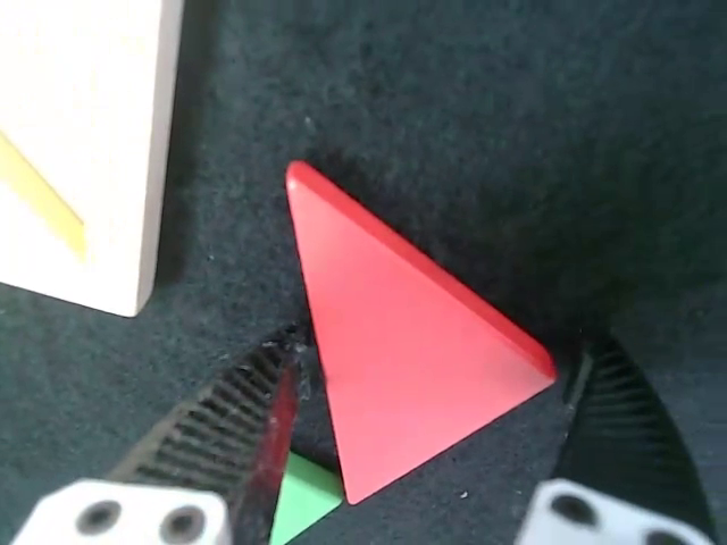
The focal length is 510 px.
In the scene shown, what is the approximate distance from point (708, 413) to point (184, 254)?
0.124 metres

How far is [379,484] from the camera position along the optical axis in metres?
0.135

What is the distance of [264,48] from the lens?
0.082m

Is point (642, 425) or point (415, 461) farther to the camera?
point (415, 461)

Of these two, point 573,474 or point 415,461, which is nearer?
point 573,474

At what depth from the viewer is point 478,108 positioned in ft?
0.278

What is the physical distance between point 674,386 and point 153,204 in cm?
11.7

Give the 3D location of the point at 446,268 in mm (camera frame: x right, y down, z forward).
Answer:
(18, 1, 103)

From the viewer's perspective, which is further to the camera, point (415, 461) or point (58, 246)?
point (415, 461)

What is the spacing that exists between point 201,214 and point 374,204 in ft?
0.111

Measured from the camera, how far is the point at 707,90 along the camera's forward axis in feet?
0.264

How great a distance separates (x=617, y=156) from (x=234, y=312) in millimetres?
81

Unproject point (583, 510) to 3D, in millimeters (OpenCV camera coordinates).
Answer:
(32, 34, 72)

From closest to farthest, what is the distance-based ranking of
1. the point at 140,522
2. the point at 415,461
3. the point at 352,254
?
1. the point at 140,522
2. the point at 352,254
3. the point at 415,461

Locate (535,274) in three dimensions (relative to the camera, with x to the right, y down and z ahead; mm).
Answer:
(35, 2, 102)

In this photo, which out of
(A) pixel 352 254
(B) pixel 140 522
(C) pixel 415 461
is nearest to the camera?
(B) pixel 140 522

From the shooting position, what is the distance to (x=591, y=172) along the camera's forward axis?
0.089 meters

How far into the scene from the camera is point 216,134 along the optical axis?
3.59 inches

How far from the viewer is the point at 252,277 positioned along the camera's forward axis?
0.356ft

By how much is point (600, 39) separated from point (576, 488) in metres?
0.066

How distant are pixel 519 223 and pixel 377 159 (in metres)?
0.029

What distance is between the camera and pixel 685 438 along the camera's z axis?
12.6 cm

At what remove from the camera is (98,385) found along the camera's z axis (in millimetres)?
132
